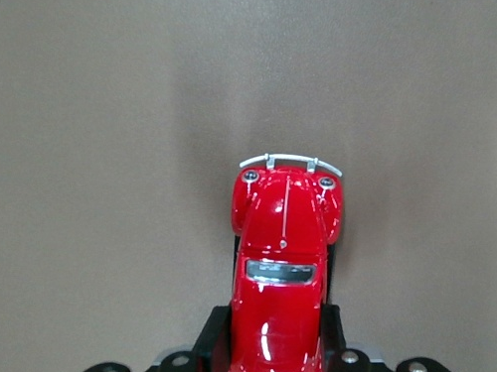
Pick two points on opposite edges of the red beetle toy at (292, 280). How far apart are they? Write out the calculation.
Physical size ≈ 3.6 cm
Opposite edges: (233, 276), (329, 283)
Size in the image = √((329 − 233)² + (283 − 276)²) = 96 px
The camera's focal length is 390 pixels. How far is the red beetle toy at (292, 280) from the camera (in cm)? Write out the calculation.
Distance = focal length × physical size / size in the image = 390 × 3.6 / 96 = 14.6 cm
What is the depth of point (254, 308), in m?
0.137
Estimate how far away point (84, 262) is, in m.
0.175
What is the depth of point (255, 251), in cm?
13.8
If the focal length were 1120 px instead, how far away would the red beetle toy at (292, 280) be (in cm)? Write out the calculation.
Distance = focal length × physical size / size in the image = 1120 × 3.6 / 96 = 42.0 cm
